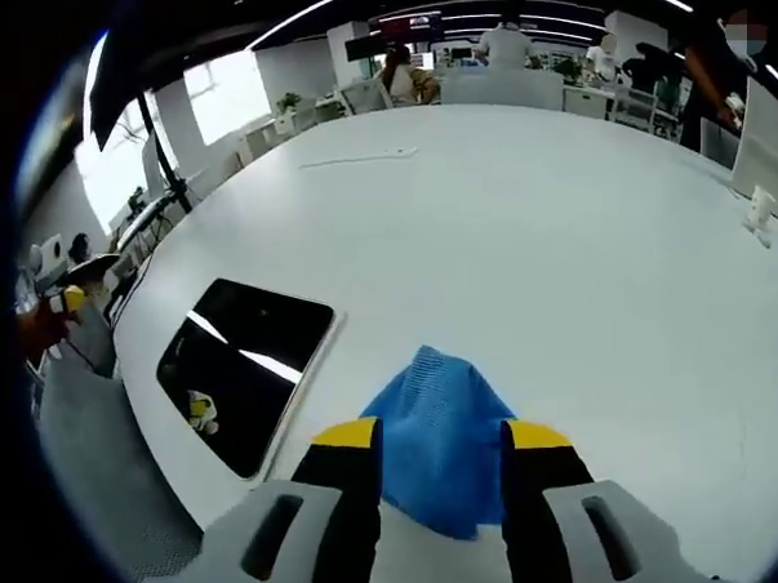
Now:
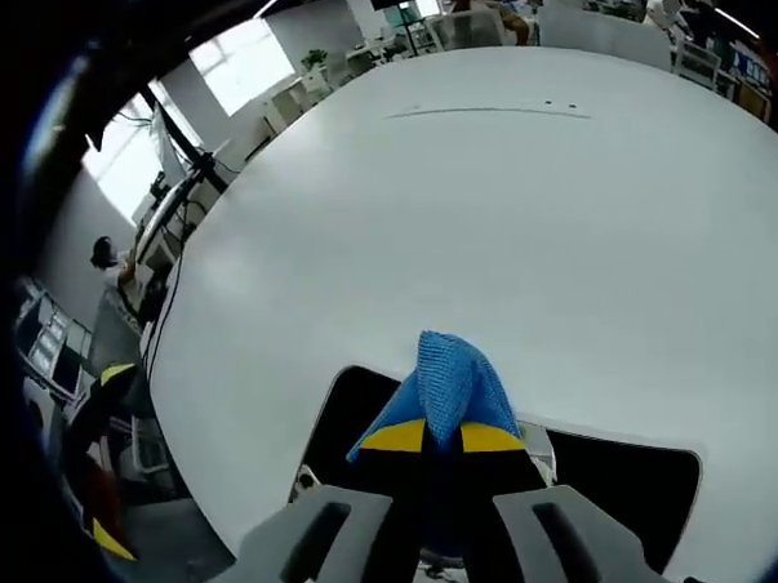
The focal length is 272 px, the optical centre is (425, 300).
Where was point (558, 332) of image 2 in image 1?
[287, 258]
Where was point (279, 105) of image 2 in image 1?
[251, 142]
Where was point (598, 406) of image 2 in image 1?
[287, 285]
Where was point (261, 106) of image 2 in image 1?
[236, 141]
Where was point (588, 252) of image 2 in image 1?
[326, 225]
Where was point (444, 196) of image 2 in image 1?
[282, 211]
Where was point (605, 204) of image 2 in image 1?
[358, 202]
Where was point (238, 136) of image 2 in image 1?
[211, 166]
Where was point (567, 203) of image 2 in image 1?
[335, 205]
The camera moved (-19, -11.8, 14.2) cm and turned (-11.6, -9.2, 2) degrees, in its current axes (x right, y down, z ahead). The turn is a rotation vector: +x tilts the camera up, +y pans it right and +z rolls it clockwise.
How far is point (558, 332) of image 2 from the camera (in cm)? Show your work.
Match in image 1: (287, 258)
Lens distortion: too large to triangulate
Depth ≈ 14.3 cm
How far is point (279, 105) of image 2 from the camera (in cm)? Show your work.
Match in image 1: (251, 142)
Lens distortion: too large to triangulate
Depth ≈ 299.1 cm
